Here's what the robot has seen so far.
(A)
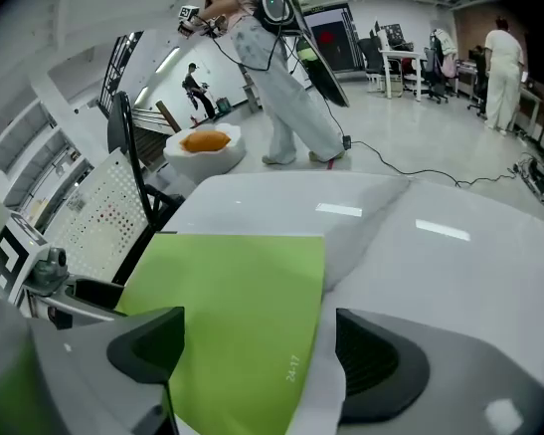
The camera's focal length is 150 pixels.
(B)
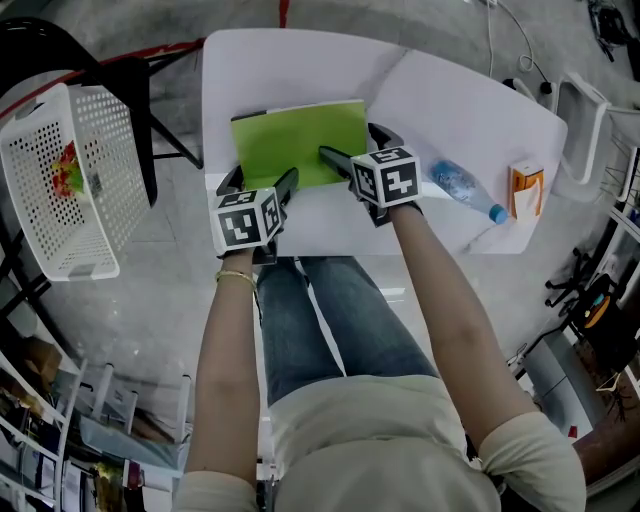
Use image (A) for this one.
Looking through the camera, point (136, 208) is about 0.325 m away.
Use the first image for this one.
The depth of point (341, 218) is 0.150 m.
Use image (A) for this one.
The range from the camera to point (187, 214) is 0.258 m.
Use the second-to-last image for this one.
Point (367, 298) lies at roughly 0.095 m from the camera.
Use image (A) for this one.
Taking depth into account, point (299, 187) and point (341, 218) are 0.074 m apart.
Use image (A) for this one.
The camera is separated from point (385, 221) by 0.131 m.
